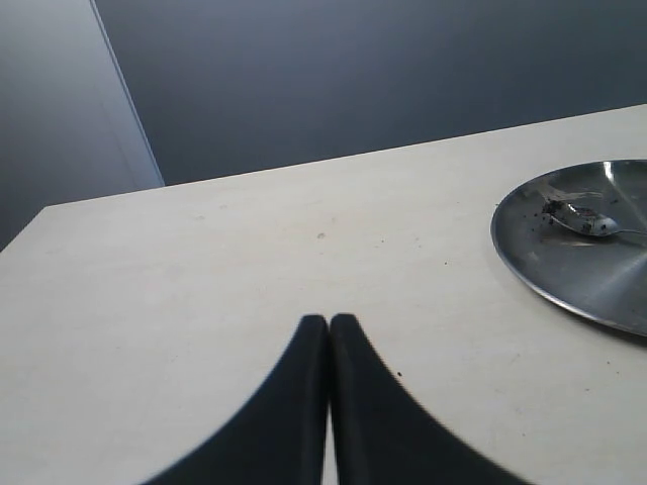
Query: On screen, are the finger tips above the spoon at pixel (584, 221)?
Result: No.
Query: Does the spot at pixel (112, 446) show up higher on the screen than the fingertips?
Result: No.
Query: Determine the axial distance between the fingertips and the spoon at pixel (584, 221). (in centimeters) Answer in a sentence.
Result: Along where the gripper points, the separation between its tips and the spoon at pixel (584, 221) is 33.0 centimeters.
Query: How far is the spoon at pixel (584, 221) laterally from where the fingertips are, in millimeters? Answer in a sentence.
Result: To line the gripper up with the spoon at pixel (584, 221), it needs to move 239 millimeters to the right.
